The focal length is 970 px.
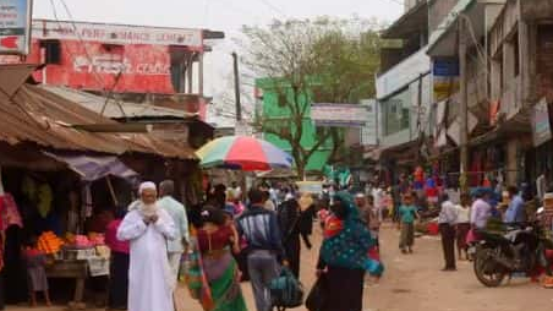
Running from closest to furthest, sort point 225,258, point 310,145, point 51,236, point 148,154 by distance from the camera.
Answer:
1. point 225,258
2. point 51,236
3. point 148,154
4. point 310,145

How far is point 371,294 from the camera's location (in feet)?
52.2

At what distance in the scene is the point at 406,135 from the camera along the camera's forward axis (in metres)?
50.0

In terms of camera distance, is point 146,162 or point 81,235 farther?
point 146,162

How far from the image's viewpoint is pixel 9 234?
47.9 feet

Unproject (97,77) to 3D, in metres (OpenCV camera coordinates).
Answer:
(-7.17, -3.10, 39.34)

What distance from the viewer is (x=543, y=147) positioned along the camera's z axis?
88.4 ft

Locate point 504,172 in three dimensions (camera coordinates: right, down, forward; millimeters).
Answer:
(7188, 519, 30503)

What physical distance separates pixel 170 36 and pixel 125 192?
22698 millimetres

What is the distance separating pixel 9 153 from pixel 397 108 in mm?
41370

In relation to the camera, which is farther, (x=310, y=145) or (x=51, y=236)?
(x=310, y=145)

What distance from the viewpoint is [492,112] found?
30397 mm

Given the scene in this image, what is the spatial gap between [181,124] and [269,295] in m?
12.2

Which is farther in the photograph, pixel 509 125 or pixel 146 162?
pixel 509 125

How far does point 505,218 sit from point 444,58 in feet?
64.5

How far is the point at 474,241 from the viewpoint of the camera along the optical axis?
17.9m

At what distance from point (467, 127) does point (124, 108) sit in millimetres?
13212

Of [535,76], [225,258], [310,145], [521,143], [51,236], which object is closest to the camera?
[225,258]

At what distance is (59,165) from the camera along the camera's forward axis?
14.7 meters

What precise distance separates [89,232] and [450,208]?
24.6 ft

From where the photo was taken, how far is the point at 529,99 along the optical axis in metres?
24.1

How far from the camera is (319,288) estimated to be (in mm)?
10235

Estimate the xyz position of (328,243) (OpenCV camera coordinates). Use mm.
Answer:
(541, 910, 10087)
